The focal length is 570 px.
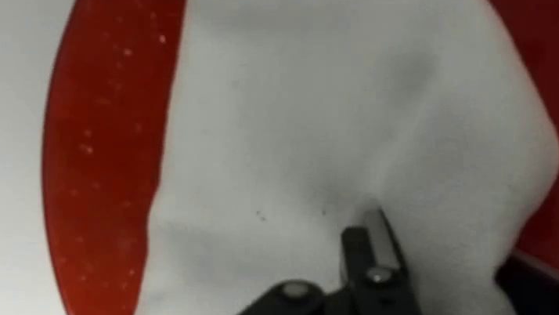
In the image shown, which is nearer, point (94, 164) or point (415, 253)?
point (415, 253)

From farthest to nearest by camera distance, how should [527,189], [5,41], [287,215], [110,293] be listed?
[5,41], [110,293], [287,215], [527,189]

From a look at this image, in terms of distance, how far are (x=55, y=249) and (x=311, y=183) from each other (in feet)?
0.276

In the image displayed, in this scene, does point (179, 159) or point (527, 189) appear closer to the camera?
point (527, 189)

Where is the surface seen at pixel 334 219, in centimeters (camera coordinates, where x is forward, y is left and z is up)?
(16.1, -1.6, -1.7)

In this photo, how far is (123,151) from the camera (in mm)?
179

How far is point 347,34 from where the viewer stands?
0.514 feet

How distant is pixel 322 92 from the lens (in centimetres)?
16.1

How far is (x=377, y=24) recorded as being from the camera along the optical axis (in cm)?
15.3

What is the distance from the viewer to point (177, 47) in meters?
0.172

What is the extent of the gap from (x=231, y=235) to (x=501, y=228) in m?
0.075

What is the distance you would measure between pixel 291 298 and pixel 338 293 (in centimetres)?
1.4

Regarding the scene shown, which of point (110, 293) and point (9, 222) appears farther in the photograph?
point (9, 222)

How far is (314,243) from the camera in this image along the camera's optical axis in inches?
6.39

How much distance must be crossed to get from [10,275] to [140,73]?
0.361 feet

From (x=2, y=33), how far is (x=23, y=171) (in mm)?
49

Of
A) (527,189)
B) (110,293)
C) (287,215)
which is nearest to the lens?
(527,189)

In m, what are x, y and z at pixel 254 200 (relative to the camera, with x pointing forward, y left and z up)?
(0.166, 0.007, -0.012)

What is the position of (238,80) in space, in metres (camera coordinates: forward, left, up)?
(0.163, 0.011, 0.022)

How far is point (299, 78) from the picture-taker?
161 mm

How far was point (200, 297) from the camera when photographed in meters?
0.168

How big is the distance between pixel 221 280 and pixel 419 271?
0.060m

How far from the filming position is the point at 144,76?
17.3 centimetres
